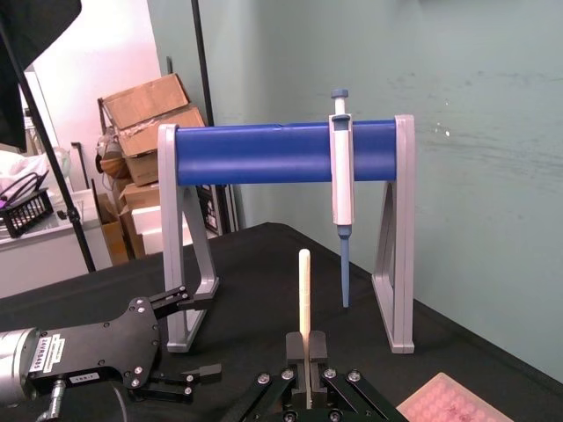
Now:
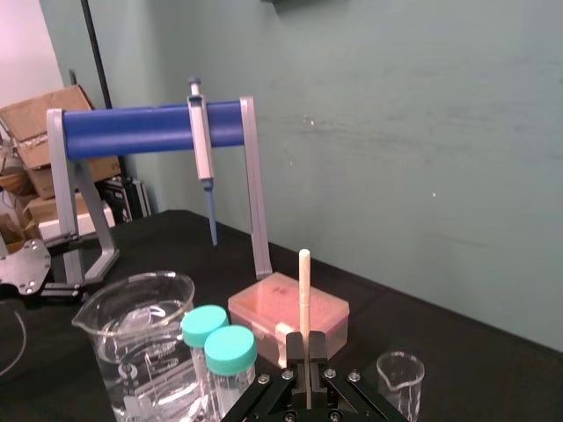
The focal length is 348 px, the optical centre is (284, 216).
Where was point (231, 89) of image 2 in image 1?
[342, 85]
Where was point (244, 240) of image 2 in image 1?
[359, 279]
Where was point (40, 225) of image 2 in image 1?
[133, 212]
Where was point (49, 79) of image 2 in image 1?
[148, 67]
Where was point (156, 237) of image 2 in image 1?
[256, 262]
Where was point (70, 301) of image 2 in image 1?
[182, 398]
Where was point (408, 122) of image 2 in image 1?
out of view
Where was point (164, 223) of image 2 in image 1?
[263, 243]
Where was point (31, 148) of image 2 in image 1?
[129, 136]
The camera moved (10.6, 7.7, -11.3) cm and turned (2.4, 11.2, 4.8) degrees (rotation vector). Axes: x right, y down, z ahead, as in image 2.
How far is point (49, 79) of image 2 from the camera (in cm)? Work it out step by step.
Same point in image 1: (148, 67)
Lens distortion: small
With the camera's turn undone = (148, 67) rotated by (-2.4, -11.2, -4.8) degrees = (52, 85)
Shift in y = 85 - 79 = 6 px, too small to triangulate
Estimated depth ≈ 219.7 cm
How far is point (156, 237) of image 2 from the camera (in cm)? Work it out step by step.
Same point in image 1: (256, 262)
Lens distortion: small
With the camera's turn undone = (256, 262) rotated by (-2.4, -11.2, -4.8) degrees = (190, 284)
Shift in y = 284 - 237 = 47 px
Pixels from centre = 284 - 216 = 68 px
Depth = (focal length × move down - pixels from centre × move ahead) / shift = (348 × 7.7 - 68 × (-11.3)) / 47 = (2679.6 - (-768.4)) / 47 = 3448 / 47 = 73.4 cm
